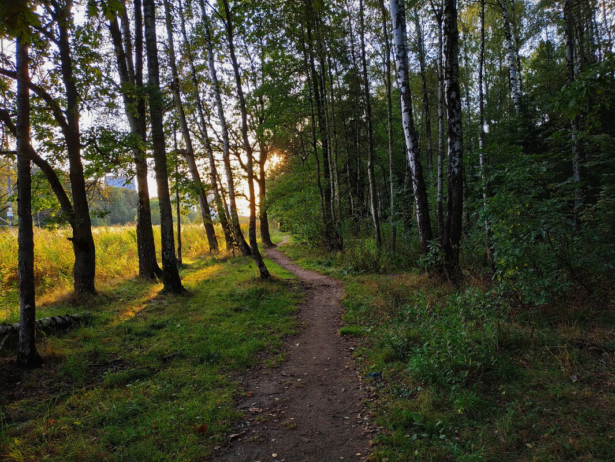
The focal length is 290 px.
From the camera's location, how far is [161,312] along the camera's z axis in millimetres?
7267

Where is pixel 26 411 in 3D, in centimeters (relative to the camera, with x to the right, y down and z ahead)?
(-337, 216, 354)

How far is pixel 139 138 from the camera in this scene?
7.80 metres

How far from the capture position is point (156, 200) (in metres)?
19.5

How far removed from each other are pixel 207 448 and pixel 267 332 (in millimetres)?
3179

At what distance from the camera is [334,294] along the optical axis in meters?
9.16

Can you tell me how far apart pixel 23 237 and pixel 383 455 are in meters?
5.56

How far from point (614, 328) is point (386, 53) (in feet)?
38.6

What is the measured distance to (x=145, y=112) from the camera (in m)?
10.9

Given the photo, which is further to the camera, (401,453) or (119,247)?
(119,247)

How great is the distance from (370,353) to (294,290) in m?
4.72

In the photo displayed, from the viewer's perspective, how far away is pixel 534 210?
5054mm

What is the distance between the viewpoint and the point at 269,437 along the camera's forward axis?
135 inches

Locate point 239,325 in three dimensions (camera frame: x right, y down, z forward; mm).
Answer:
(-1500, 2105, 6554)

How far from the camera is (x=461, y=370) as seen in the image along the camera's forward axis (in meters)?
3.91

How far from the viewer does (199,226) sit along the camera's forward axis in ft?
73.8

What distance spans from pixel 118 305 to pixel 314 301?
5251mm

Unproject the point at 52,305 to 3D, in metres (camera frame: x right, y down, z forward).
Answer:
(-6.48, 1.90, 7.50)

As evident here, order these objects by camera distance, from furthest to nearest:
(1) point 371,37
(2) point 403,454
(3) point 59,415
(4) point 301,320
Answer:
(1) point 371,37 → (4) point 301,320 → (3) point 59,415 → (2) point 403,454

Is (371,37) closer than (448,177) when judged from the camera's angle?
No

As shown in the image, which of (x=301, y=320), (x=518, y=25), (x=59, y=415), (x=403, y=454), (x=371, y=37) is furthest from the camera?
(x=518, y=25)

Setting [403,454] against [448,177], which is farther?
[448,177]

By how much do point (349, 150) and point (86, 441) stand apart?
1817 centimetres
